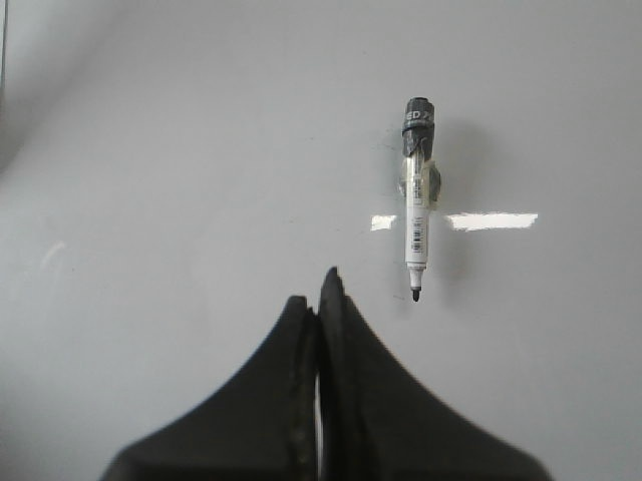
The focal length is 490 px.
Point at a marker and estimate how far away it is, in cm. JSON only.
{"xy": [422, 177], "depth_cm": 31.4}
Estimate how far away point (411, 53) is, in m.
0.37
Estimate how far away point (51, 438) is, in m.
0.35
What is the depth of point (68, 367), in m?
0.35
